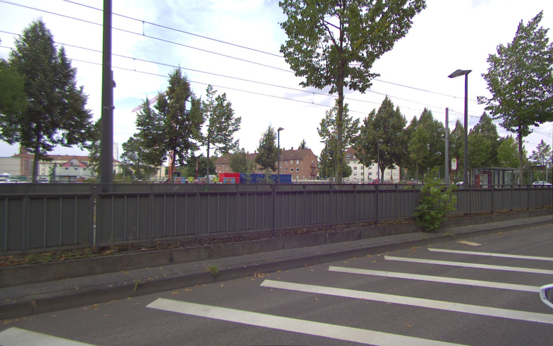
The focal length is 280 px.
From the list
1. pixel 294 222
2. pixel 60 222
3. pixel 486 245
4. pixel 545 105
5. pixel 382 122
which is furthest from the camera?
pixel 382 122

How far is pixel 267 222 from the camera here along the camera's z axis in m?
5.33

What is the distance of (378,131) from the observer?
1551 inches

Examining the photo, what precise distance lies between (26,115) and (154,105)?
959 centimetres

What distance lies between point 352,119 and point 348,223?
15988 millimetres

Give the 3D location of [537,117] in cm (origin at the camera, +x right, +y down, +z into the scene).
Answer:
(1058, -225, 1162)

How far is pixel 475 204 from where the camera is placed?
30.3 feet

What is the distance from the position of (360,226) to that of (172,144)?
23458 mm

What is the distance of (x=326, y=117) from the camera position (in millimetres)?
21942

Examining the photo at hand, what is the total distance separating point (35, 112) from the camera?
1939cm

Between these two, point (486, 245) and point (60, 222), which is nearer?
point (60, 222)

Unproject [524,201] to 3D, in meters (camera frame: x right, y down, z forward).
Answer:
(9.64, 0.97, 11.11)

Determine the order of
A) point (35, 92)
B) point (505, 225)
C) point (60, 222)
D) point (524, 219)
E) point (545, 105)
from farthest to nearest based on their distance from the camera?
point (35, 92) → point (545, 105) → point (524, 219) → point (505, 225) → point (60, 222)

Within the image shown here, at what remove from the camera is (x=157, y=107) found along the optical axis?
87.9ft

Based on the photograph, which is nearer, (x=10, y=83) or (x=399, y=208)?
(x=399, y=208)

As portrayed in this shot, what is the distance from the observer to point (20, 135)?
20511 millimetres

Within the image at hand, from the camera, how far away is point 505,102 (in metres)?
11.8

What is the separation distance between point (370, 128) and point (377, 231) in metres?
35.0

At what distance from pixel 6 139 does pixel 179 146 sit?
11730 mm

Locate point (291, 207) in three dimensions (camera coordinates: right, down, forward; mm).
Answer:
(251, 617, 5641)

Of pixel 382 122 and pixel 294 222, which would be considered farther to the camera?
pixel 382 122

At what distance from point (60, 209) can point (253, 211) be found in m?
2.80

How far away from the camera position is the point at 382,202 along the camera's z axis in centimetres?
696
